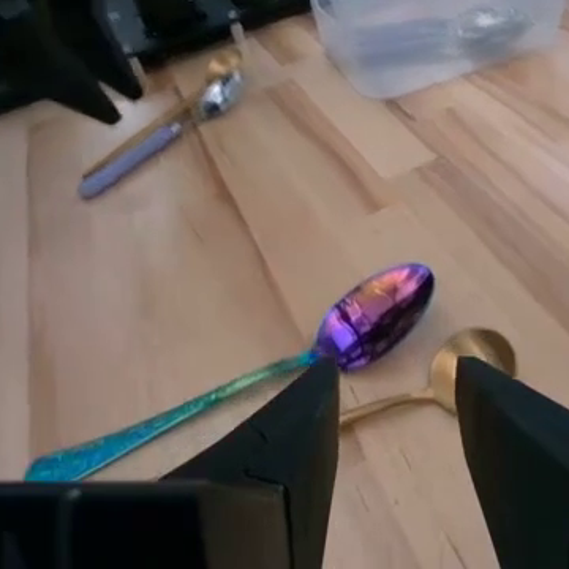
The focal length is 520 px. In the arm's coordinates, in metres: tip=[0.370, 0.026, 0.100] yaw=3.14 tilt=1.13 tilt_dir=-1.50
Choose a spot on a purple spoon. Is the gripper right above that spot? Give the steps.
Purple spoon: pixel (372, 316)
Spot straight below the gripper: (434, 543)
Gap right in the picture ~ -0.018 m
Gap up in the picture ~ 0.088 m
Picture right, in the arm's axes = (cos(yaw), sin(yaw)) = (cos(3.14), sin(3.14)) = (-1.000, 0.002)
Picture up, in the arm's axes = (-sin(yaw), cos(yaw)) = (-0.002, -1.000)
Move = gap right * picture right + gap up * picture up = -0.018 * (-1.000, 0.002) + 0.088 * (-0.002, -1.000) = (0.018, -0.088) m
Target = tip + move = (0.370, 0.026) + (0.018, -0.088) = (0.388, -0.062) m
Distance to move = sqrt(0.018**2 + (-0.088)**2) = 0.090 m
Lined up (within 0.02 m)? 0.090 >= 0.02, so no
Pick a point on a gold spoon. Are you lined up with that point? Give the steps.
Gold spoon: pixel (478, 342)
Spot straight below the gripper: (434, 543)
Gap right in the picture ~ 0.027 m
Gap up in the picture ~ 0.073 m
Picture right, in the arm's axes = (cos(yaw), sin(yaw)) = (cos(3.14), sin(3.14)) = (-1.000, 0.002)
Picture up, in the arm's axes = (-sin(yaw), cos(yaw)) = (-0.002, -1.000)
Move = gap right * picture right + gap up * picture up = 0.027 * (-1.000, 0.002) + 0.073 * (-0.002, -1.000) = (-0.027, -0.073) m
Target = tip + move = (0.370, 0.026) + (-0.027, -0.073) = (0.343, -0.047) m
Distance to move = sqrt((-0.027)**2 + (-0.073)**2) = 0.078 m
Lined up (within 0.02 m)? 0.078 >= 0.02, so no
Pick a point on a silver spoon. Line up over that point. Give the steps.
Silver spoon: pixel (222, 94)
Spot straight below the gripper: (434, 543)
Gap right in the picture ~ -0.138 m
Gap up in the picture ~ 0.344 m
Picture right, in the arm's axes = (cos(yaw), sin(yaw)) = (cos(3.14), sin(3.14)) = (-1.000, 0.002)
Picture up, in the arm's axes = (-sin(yaw), cos(yaw)) = (-0.002, -1.000)
Move = gap right * picture right + gap up * picture up = -0.138 * (-1.000, 0.002) + 0.344 * (-0.002, -1.000) = (0.137, -0.344) m
Target = tip + move = (0.370, 0.026) + (0.137, -0.344) = (0.507, -0.318) m
Distance to move = sqrt(0.137**2 + (-0.344)**2) = 0.370 m
Lined up before the move (within 0.02 m)? 0.370 >= 0.02, so no
